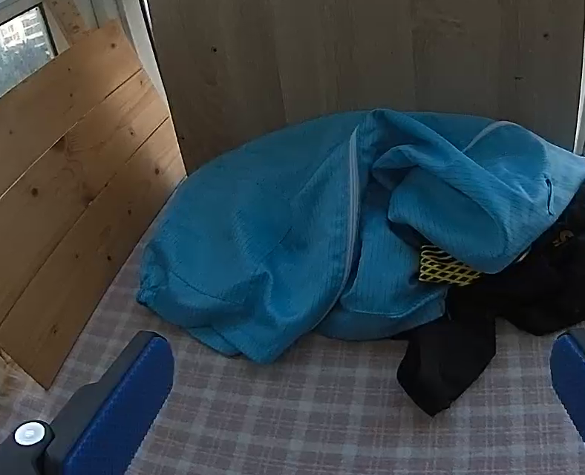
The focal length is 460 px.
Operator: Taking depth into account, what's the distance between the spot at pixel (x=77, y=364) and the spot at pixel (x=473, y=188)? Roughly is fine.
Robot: Approx. 46 cm.
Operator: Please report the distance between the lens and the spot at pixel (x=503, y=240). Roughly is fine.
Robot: Approx. 35 cm.
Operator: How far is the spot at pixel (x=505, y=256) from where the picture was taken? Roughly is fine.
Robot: Approx. 35 cm.
